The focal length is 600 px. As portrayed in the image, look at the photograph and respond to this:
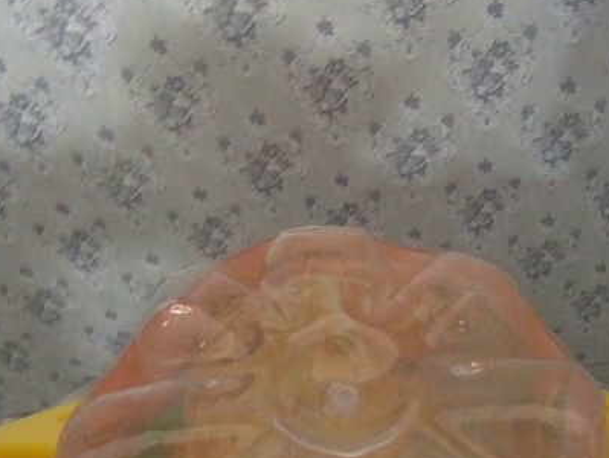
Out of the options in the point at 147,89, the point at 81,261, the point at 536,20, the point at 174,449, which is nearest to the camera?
the point at 174,449

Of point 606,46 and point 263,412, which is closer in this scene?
point 263,412

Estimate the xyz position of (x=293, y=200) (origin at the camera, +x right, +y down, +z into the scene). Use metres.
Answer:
(-0.008, -0.024, 0.495)

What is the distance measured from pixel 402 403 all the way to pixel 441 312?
1.5 cm

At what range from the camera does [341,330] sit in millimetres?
72

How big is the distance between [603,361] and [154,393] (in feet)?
2.190

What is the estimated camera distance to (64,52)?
41.2cm

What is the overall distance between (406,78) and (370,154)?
69mm

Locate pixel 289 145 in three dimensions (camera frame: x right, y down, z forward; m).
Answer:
(-0.012, -0.065, 0.460)

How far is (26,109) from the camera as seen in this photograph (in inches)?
17.33

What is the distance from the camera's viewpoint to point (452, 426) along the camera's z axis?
0.065 metres

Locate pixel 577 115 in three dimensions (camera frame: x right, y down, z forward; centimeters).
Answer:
(20.9, -8.7, 44.3)

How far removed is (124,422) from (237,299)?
0.019m

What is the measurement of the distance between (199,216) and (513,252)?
11.02 inches

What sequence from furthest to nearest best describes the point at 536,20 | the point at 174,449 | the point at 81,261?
the point at 81,261, the point at 536,20, the point at 174,449

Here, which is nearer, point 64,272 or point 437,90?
point 437,90

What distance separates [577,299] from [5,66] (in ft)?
1.748

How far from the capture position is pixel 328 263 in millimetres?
81

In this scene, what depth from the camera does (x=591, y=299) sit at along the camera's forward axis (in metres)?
0.572

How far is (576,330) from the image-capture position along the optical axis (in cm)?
60.0

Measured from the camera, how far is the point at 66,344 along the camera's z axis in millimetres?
609

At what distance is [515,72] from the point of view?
1.380ft

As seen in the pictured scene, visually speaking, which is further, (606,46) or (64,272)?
(64,272)
